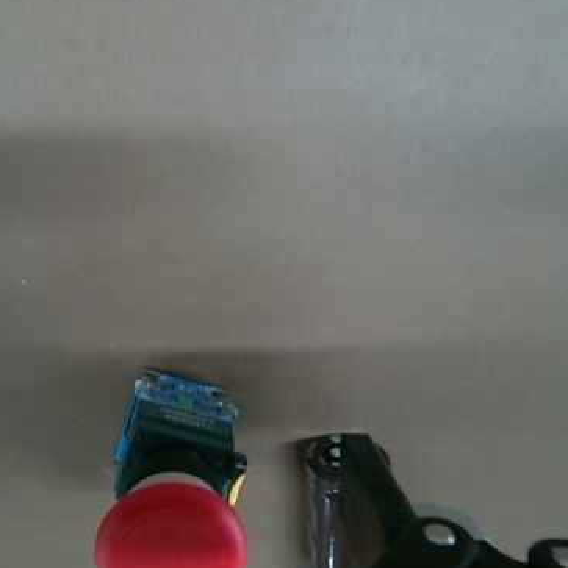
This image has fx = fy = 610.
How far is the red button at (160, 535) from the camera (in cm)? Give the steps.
Actual span ≈ 3.7 cm
Edge pixels: (97, 535), (246, 535)
Apparent span = 246 - 97 = 149 px
Depth = focal length * actual span / apparent span = 610 * 3.7 / 149 = 15.1 cm
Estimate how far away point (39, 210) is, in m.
0.207
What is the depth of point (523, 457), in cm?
23.0
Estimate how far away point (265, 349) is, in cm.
21.9
